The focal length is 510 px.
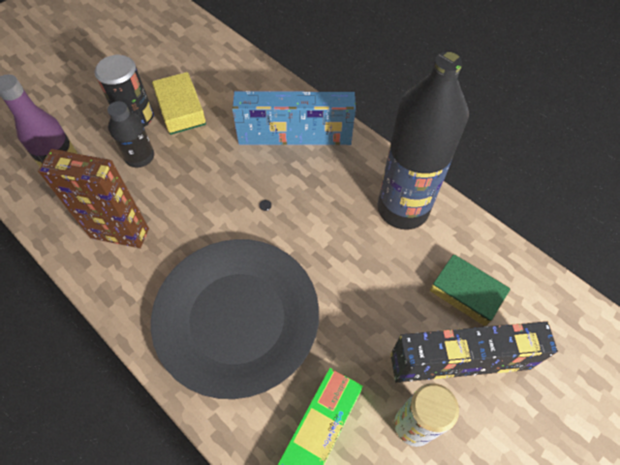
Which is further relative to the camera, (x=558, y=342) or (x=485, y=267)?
(x=485, y=267)

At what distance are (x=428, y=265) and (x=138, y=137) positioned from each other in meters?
0.51

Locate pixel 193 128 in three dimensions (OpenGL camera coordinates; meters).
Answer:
(-0.212, 0.189, -0.929)

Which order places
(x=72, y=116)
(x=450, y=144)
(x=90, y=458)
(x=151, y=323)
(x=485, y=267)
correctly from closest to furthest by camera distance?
(x=450, y=144) → (x=151, y=323) → (x=485, y=267) → (x=72, y=116) → (x=90, y=458)

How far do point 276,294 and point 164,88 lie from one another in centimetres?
44.2

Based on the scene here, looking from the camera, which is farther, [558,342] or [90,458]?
[90,458]

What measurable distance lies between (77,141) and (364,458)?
0.71 m

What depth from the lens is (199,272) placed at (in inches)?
30.67

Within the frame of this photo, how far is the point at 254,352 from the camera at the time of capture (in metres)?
0.73

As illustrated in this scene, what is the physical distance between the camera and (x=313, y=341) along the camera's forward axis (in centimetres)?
71.7

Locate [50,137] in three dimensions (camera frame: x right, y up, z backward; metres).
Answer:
(-0.375, 0.138, -0.741)

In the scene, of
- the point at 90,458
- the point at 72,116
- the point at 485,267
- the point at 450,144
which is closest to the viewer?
the point at 450,144

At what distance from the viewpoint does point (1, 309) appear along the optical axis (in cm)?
141.0

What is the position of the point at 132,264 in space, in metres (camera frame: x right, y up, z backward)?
(-0.277, -0.051, -0.798)

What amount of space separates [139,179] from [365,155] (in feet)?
1.29

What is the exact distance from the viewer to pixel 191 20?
42.23 inches

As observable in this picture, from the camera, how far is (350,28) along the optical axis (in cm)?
196.7

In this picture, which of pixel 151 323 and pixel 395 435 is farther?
pixel 151 323

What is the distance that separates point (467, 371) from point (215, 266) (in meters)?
0.39

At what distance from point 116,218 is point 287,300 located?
27.3 centimetres

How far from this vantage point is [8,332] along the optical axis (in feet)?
4.52

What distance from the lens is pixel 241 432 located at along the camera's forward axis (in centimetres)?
68.0

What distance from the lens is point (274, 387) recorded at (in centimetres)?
68.6
